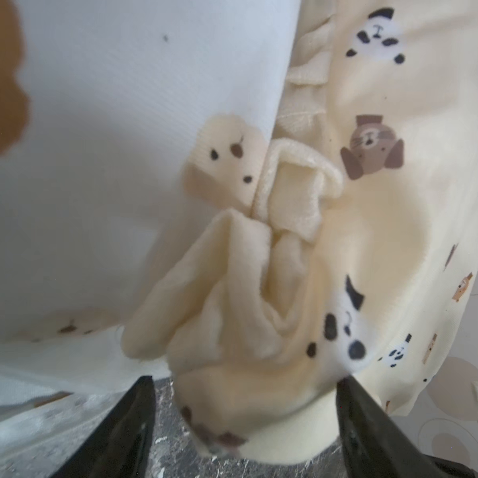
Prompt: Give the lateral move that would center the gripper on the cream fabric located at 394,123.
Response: right by 6.8 cm

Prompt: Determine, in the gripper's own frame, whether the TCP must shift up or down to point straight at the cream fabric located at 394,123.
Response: up

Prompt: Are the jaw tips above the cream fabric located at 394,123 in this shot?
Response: no

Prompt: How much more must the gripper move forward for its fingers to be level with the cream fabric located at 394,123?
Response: 6.8 cm

